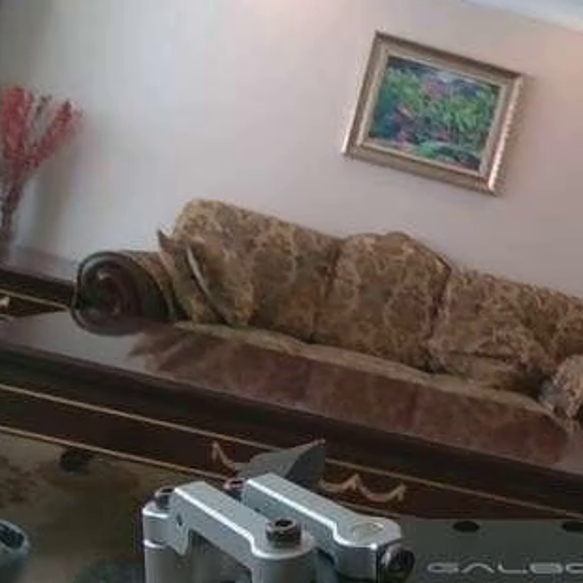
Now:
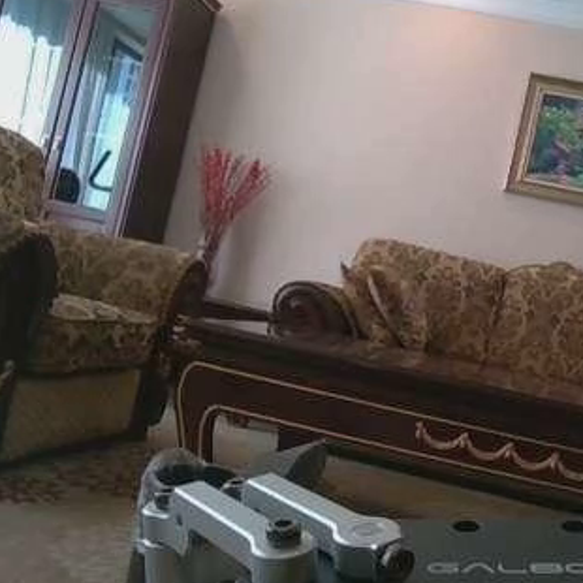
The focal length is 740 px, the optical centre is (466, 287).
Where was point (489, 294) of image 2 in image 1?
[322, 264]
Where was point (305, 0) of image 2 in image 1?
out of view
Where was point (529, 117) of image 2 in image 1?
[372, 78]
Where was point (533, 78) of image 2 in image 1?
[378, 37]
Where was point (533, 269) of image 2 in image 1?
[368, 240]
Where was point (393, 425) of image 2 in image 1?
[179, 443]
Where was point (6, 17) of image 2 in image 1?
out of view
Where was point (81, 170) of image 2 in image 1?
out of view
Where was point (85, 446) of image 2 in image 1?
out of view
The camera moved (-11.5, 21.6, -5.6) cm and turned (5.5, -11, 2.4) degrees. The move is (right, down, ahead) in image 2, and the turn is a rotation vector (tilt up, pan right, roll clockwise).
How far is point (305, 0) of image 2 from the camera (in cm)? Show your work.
Match in image 1: out of view, so can't triangulate
Depth ≈ 410.6 cm
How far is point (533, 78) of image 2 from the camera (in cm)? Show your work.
Match in image 1: (378, 37)
Lens distortion: small
With the camera's turn undone = (378, 37) rotated by (-5.5, 11, -2.4) degrees = (512, 116)
Parallax in y = 116 - 78 = 38 px
Pixels from centre = 116 - 287 = -171 px
Depth = (focal length × move down - pixels from centre × move ahead) / parallax = (740 × 21.6 - (-171) × (-5.6)) / 38 = (15984 - 957.6) / 38 = 15026.4 / 38 = 395.4 cm
